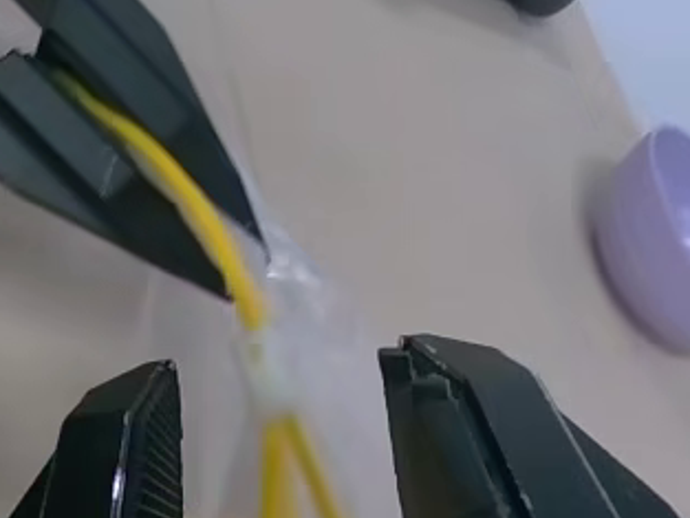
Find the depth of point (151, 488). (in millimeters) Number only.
75
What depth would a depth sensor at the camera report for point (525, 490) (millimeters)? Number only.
67
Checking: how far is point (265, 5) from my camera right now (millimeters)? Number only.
406
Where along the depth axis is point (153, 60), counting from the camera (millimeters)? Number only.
145
